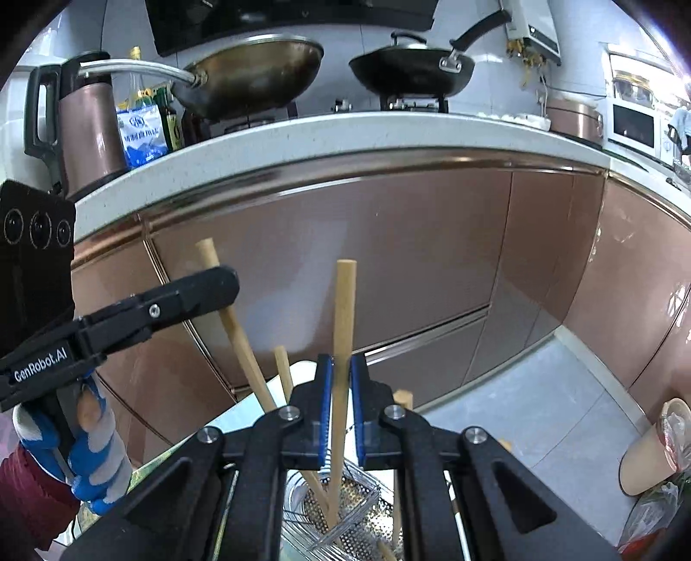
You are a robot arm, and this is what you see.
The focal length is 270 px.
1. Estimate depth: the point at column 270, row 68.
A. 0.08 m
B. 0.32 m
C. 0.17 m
B
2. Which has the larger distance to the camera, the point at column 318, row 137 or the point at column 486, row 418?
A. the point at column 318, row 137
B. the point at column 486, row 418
B
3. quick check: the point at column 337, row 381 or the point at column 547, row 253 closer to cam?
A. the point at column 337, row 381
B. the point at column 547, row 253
A
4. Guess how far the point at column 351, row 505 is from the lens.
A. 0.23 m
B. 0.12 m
A
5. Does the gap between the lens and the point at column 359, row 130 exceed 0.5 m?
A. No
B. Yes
A
